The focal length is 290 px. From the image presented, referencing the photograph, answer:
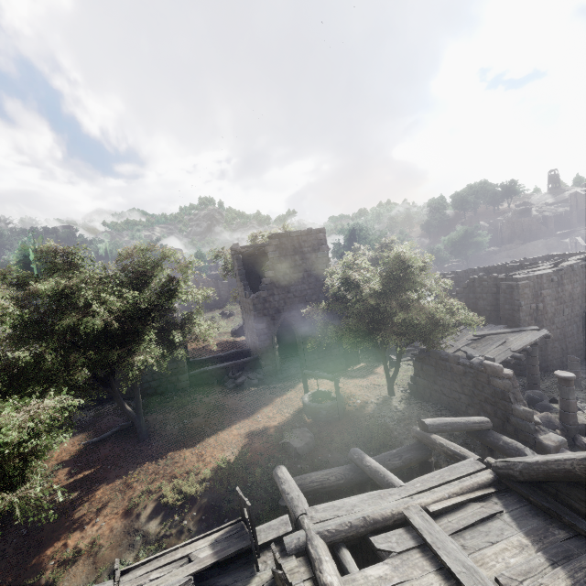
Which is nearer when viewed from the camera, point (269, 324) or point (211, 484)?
point (211, 484)

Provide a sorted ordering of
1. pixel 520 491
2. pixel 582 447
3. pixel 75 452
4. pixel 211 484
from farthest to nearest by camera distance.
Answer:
pixel 75 452 → pixel 582 447 → pixel 211 484 → pixel 520 491

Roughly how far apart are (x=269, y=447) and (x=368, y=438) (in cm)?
413

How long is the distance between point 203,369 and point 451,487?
16.2 meters

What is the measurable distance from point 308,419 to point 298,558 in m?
8.63

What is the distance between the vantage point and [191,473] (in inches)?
406

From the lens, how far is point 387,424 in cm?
1266

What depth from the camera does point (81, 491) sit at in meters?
10.4

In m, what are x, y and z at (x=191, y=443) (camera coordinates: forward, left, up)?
(12.05, 4.16, -6.19)

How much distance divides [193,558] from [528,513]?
20.7 ft

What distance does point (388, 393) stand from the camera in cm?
1523

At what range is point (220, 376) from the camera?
1981 cm

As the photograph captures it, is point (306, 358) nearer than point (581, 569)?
No

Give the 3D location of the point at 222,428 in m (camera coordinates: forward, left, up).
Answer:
(13.09, 3.17, -6.04)

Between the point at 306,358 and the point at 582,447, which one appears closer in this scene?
the point at 582,447

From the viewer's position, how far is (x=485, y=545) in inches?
202

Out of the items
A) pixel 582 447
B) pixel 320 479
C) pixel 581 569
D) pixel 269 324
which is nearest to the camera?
pixel 581 569

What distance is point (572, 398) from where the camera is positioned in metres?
11.1

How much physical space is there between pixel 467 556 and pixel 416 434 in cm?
434

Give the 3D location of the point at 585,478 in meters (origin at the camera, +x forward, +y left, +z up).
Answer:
(4.84, -4.83, -3.06)

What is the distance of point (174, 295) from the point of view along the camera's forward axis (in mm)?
11523

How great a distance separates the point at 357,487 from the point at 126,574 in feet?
19.8

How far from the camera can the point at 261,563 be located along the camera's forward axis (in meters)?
5.14
